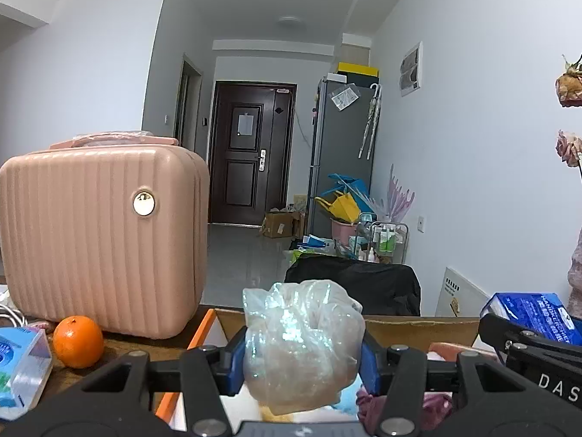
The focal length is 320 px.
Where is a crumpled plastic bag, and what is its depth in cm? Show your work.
Position in the image: (303, 346)
Edge pixels: (245, 347), (360, 347)
Span in the image = 360 - 245 = 115 px
Physical span ~ 4.4 cm
Distance from the camera = focal length * physical span / span in the image = 320 * 4.4 / 115 = 12.2 cm
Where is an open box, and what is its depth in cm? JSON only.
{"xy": [415, 323], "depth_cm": 34.5}
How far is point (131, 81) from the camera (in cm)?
202.9
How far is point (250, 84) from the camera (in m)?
4.016
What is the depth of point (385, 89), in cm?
243.5
